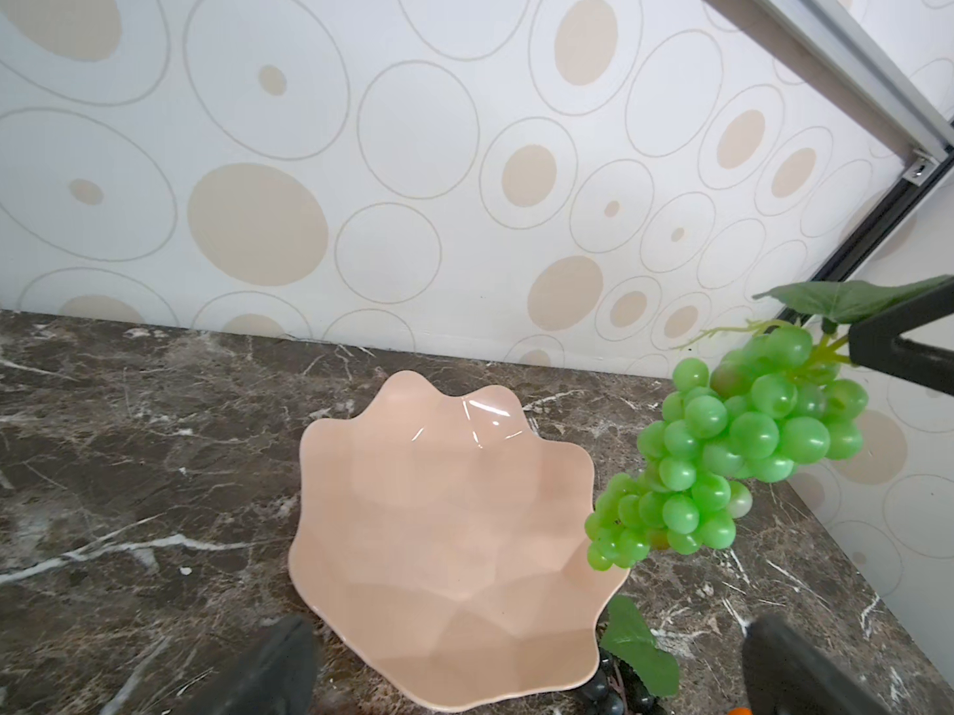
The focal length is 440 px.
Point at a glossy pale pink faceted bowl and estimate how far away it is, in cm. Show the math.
Position in the image: (438, 563)
Endpoints: (442, 710), (476, 391)
Size in pixels = √((476 - 442)² + (710 - 391)²) = 321 px
Physical size ≈ 24.5 cm
Depth = focal length × physical size / size in pixels = 440 × 24.5 / 321 = 33.6 cm
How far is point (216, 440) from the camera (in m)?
0.340
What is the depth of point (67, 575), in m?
0.250
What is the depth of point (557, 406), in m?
0.560
